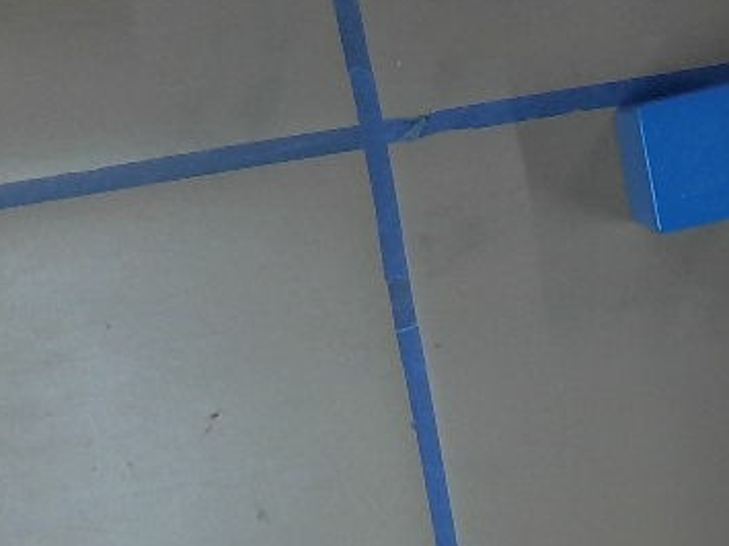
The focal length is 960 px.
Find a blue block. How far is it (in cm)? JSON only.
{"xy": [697, 150], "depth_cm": 36.7}
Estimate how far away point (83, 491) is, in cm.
44.3
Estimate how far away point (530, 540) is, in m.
0.463
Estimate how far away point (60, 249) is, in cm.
41.1
